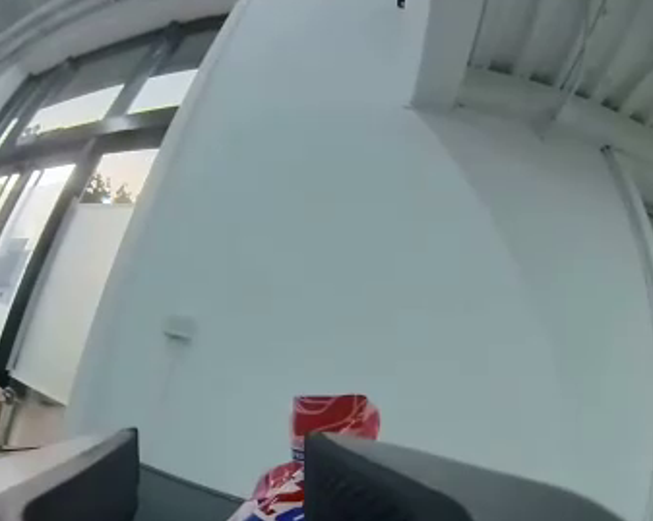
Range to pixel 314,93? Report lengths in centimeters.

Maybe 144.9 cm.

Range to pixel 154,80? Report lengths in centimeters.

Maybe 216.7 cm.

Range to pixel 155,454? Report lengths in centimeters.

Maybe 71.1 cm.

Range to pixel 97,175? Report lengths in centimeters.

Maybe 167.6 cm.

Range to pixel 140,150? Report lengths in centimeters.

Maybe 177.1 cm.

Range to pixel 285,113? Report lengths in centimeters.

Maybe 137.9 cm.

